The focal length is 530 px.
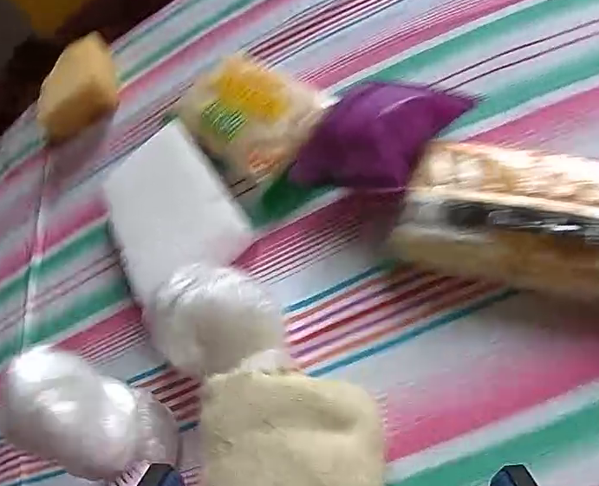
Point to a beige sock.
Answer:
(290, 485)

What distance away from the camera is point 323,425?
0.131 meters

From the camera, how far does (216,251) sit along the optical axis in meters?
0.213

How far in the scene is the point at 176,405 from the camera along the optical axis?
204 millimetres

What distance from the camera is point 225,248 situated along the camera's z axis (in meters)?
0.211
